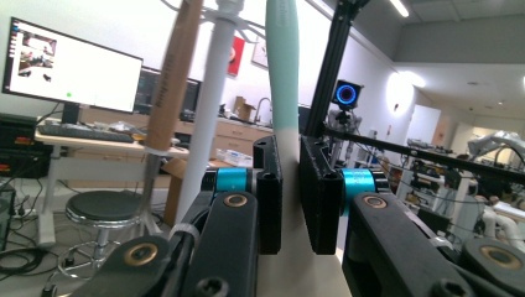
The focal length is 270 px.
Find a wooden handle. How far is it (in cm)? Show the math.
Pixel: (170, 89)
Endpoints: (163, 70), (185, 77)
Size in pixels = √((185 - 163)² + (77 - 70)²) = 23 px
Real size ≈ 1.6 cm
Depth = focal length · real size / size in pixels = 270 · 1.6 / 23 = 18.8 cm
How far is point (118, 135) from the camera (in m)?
1.646
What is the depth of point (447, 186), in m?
3.340
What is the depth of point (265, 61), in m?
3.743
